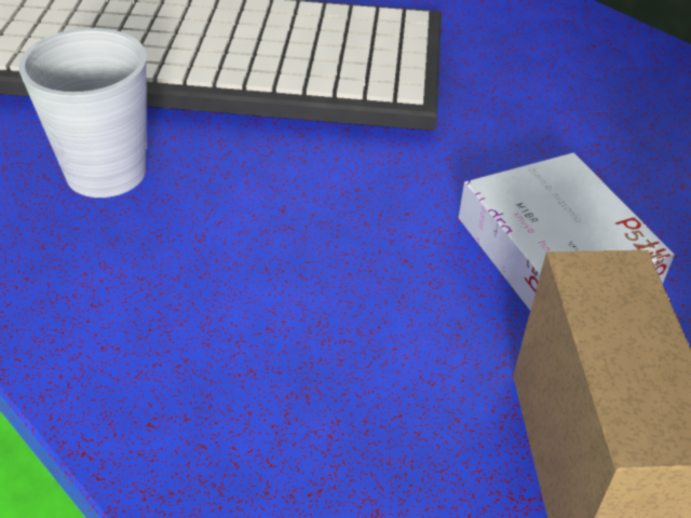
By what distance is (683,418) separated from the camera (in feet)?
0.986

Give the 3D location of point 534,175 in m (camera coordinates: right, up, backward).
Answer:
(0.103, 0.046, -0.481)

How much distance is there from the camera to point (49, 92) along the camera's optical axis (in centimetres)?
44.0

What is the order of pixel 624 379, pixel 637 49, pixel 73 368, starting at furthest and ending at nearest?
pixel 637 49, pixel 73 368, pixel 624 379

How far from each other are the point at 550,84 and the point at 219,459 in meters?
0.353

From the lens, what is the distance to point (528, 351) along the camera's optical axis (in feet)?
1.273

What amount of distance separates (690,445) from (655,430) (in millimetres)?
12

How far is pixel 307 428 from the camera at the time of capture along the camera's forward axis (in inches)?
15.43

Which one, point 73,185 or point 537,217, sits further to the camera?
point 73,185

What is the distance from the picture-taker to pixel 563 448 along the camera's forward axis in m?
0.341

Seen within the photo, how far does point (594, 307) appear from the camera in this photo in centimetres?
33.6

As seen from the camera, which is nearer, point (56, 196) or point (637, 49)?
point (56, 196)

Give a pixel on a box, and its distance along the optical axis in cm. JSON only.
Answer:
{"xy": [551, 219], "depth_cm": 45.5}

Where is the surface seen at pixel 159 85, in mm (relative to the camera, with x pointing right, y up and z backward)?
(-117, 109, -555)

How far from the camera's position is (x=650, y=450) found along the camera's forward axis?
29.1cm

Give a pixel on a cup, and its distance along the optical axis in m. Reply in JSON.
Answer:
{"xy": [95, 119], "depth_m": 0.453}

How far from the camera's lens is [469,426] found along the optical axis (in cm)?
39.6

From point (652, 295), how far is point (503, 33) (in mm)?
347

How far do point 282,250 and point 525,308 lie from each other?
131 mm
